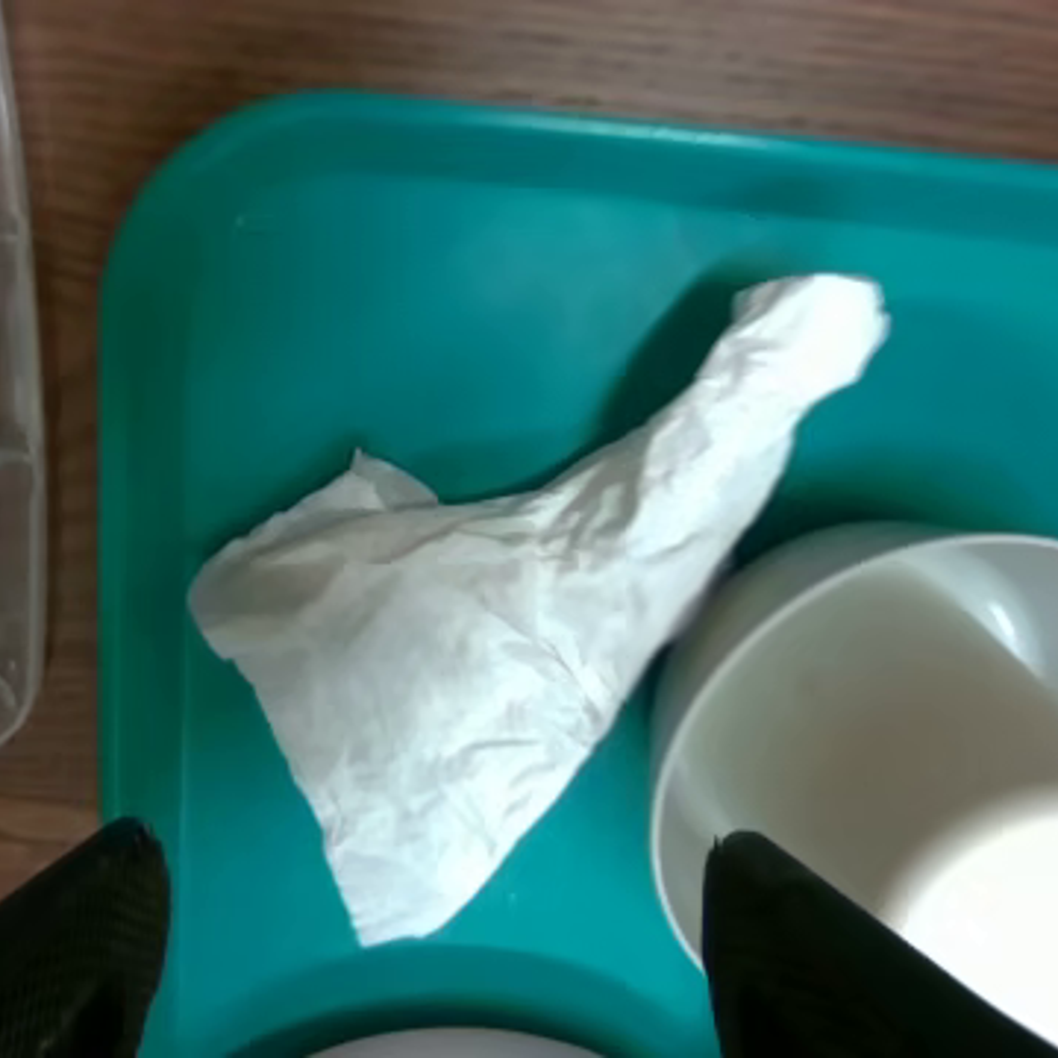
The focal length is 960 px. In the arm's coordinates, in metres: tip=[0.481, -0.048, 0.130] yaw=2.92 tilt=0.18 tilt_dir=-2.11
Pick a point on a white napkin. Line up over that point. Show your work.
White napkin: pixel (442, 633)
Going straight down, the gripper lands at: (408, 530)
Error right in the picture ~ 0.007 m
Error up in the picture ~ -0.022 m
Picture right, in the arm's axes = (cos(yaw), sin(yaw)) = (cos(2.92), sin(2.92)) = (-0.976, 0.220)
Picture up, in the arm's axes = (-sin(yaw), cos(yaw)) = (-0.220, -0.976)
Move = error right * picture right + error up * picture up = 0.007 * (-0.976, 0.220) + (-0.022) * (-0.220, -0.976) = (-0.002, 0.023) m
Goal = tip + move = (0.481, -0.048) + (-0.002, 0.023) = (0.479, -0.025) m
Length of the move = sqrt((-0.002)**2 + 0.023**2) = 0.023 m
Lined up before the move (within 0.02 m)? 0.023 >= 0.02, so no
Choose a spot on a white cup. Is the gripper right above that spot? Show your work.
White cup: pixel (944, 709)
Going straight down, the gripper lands at: (408, 530)
Error right in the picture ~ 0.094 m
Error up in the picture ~ -0.019 m
Picture right, in the arm's axes = (cos(yaw), sin(yaw)) = (cos(2.92), sin(2.92)) = (-0.976, 0.220)
Picture up, in the arm's axes = (-sin(yaw), cos(yaw)) = (-0.220, -0.976)
Move = error right * picture right + error up * picture up = 0.094 * (-0.976, 0.220) + (-0.019) * (-0.220, -0.976) = (-0.088, 0.039) m
Goal = tip + move = (0.481, -0.048) + (-0.088, 0.039) = (0.393, -0.009) m
Length of the move = sqrt((-0.088)**2 + 0.039**2) = 0.096 m
Lined up (within 0.02 m)? 0.096 >= 0.02, so no
